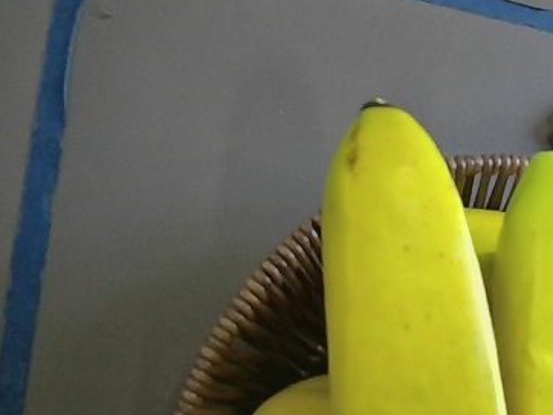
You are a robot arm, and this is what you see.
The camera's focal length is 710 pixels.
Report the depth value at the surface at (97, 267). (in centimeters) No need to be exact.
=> Maybe 24 cm.
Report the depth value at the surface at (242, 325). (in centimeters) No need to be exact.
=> Maybe 21 cm.
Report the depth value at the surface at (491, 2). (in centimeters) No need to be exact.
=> Maybe 29 cm.
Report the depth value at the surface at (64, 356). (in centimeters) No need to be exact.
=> Maybe 23 cm.
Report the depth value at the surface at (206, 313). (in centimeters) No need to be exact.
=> Maybe 25 cm.
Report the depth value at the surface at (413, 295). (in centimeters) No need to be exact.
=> Maybe 12 cm.
